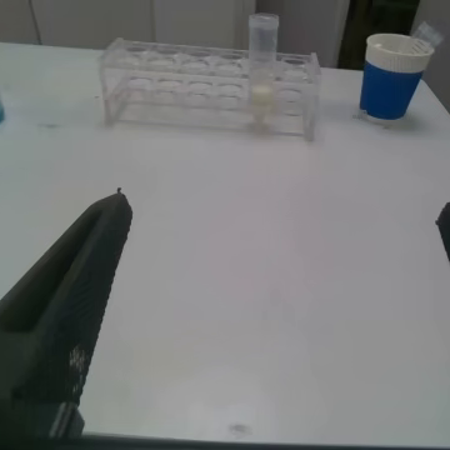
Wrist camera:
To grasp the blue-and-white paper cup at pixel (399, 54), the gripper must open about 0.06 meters.
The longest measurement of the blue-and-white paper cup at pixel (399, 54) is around 0.10 meters.
